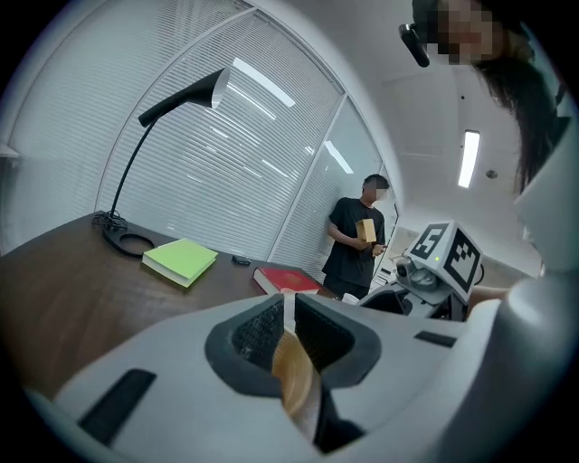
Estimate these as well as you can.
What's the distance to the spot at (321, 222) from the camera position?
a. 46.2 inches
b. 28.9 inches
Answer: a
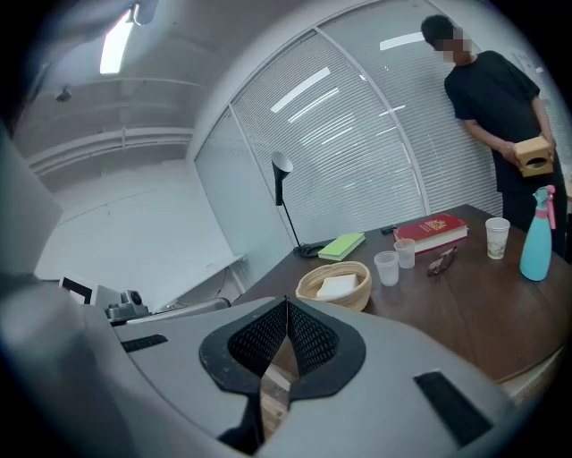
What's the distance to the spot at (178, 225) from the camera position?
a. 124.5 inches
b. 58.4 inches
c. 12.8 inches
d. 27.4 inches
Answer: b
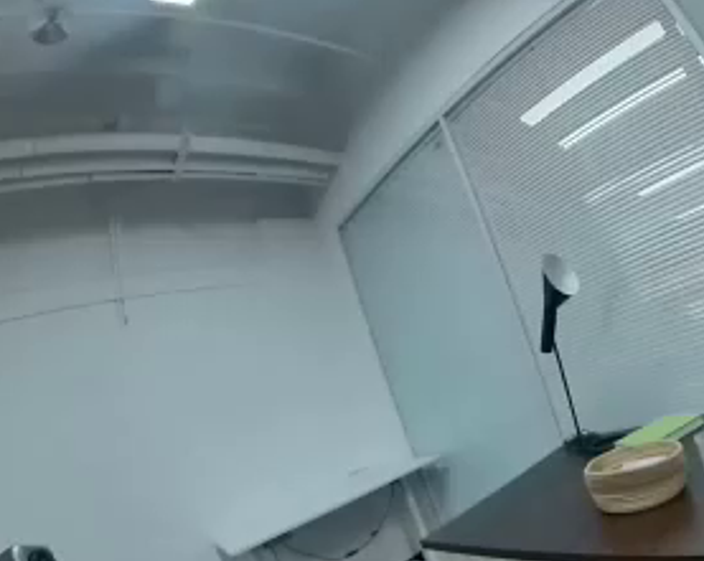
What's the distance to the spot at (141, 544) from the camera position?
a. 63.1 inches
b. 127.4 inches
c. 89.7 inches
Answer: a
